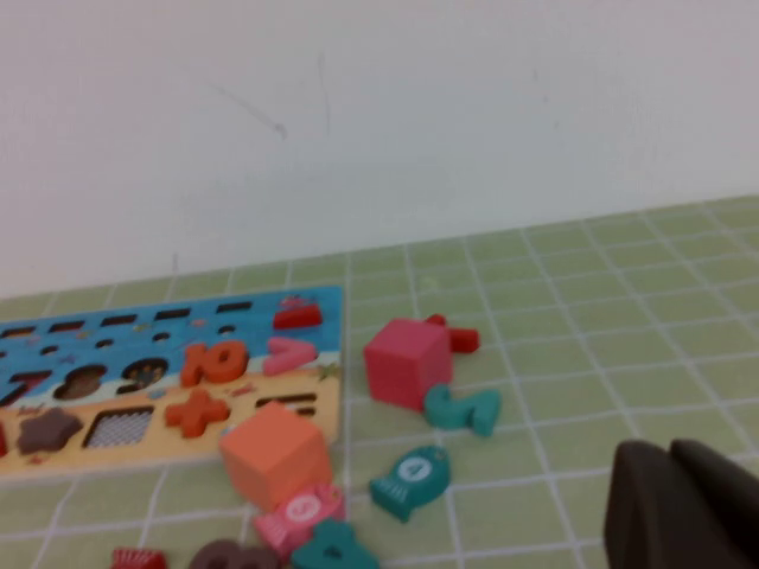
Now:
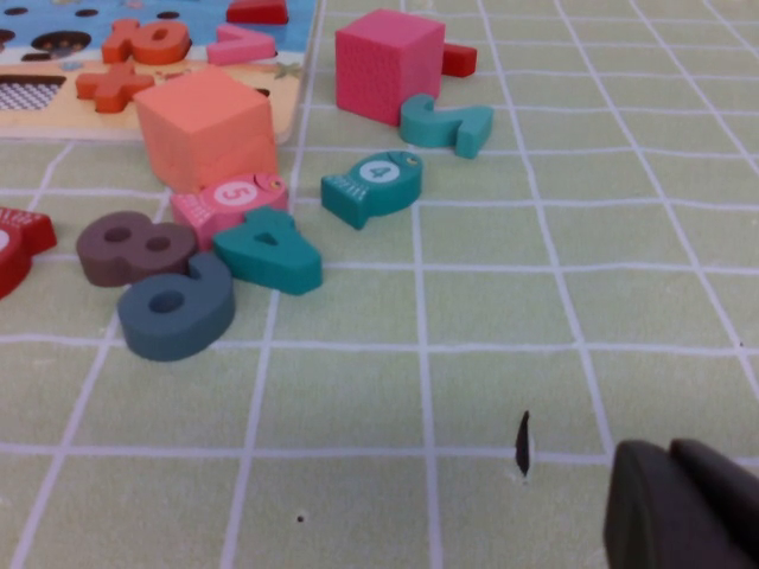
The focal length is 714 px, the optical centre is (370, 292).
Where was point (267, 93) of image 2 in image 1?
[314, 398]
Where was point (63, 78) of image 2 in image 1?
[152, 407]
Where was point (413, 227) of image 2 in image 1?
[449, 514]
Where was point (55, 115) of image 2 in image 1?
[150, 446]
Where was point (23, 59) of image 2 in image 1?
[117, 393]
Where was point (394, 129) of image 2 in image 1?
[420, 414]
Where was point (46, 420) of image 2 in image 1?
out of view
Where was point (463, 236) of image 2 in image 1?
[491, 519]
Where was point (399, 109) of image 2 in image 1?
[422, 401]
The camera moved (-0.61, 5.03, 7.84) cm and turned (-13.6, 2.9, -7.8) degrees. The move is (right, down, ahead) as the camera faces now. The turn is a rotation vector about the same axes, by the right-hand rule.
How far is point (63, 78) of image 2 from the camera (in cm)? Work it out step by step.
Same point in image 1: (152, 407)
Lens distortion: small
With the camera's turn undone = (152, 407) rotated by (13.6, -2.9, 7.8) degrees = (111, 204)
Shift in y = 204 - 78 = 126 px
Pixels from centre = 204 - 292 = -88 px
Depth = (focal length * move down - pixels from centre * move ahead) / shift = (714 * 5.03 - (-88) * 7.84) / 126 = (3591.42 - (-689.92)) / 126 = 4281.34 / 126 = 34.0 cm
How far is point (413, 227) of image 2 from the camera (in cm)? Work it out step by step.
Same point in image 1: (449, 514)
Lens distortion: small
With the camera's turn undone = (449, 514) rotated by (13.6, -2.9, 7.8) degrees = (392, 344)
Shift in y = 344 - 227 = 117 px
Pixels from centre = 344 - 292 = 52 px
Depth = (focal length * move down - pixels from centre * move ahead) / shift = (714 * 5.03 - 52 * 7.84) / 117 = (3591.42 - 407.68) / 117 = 3183.74 / 117 = 27.2 cm
